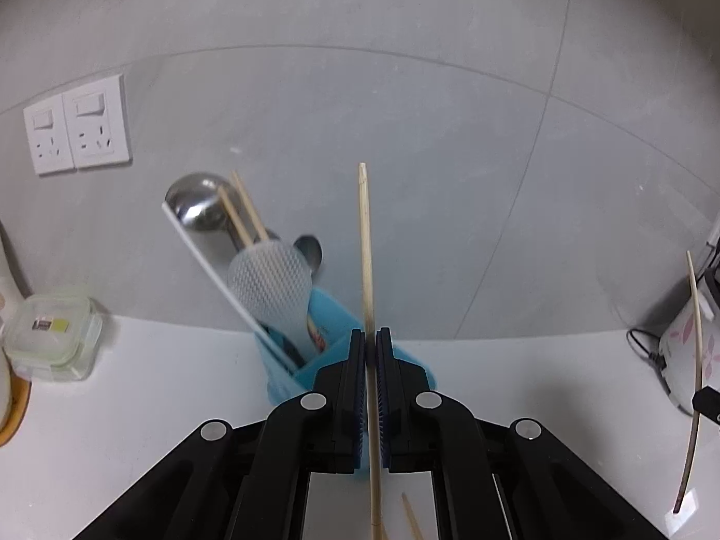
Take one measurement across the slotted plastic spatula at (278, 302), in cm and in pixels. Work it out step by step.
True span ≈ 5.9 cm
Opposite edges: (259, 321), (311, 273)
Span in the image = √((311 − 259)² + (321 − 273)²) = 71 px
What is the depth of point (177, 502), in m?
0.042
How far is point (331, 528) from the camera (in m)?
0.230
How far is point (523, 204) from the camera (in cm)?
30.0
